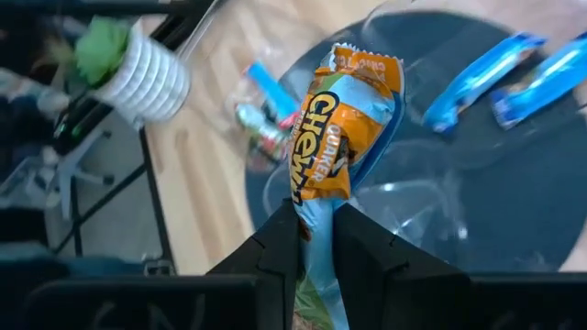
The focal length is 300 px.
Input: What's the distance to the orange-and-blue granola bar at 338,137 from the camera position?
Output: 3.3 inches.
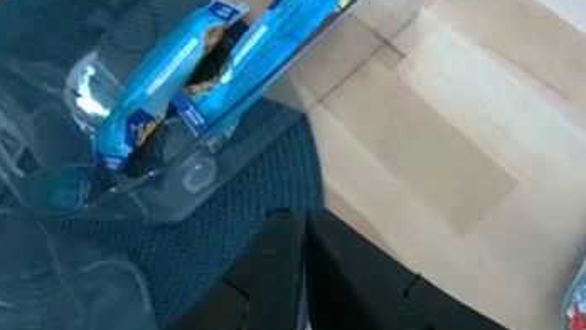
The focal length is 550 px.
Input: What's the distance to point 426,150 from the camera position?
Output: 12.4 inches.
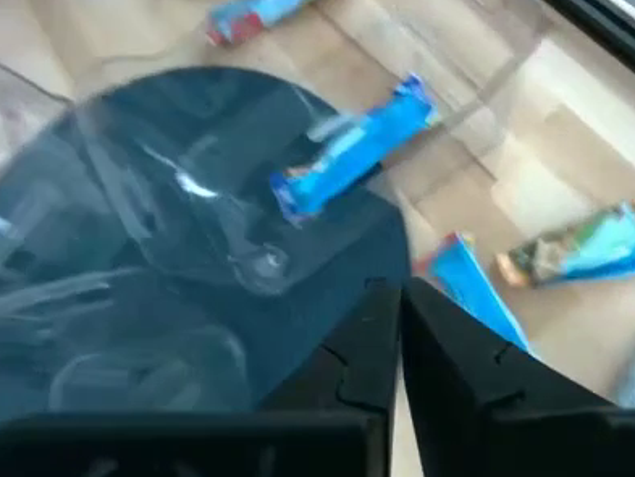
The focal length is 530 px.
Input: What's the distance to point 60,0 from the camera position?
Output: 21.0 inches.
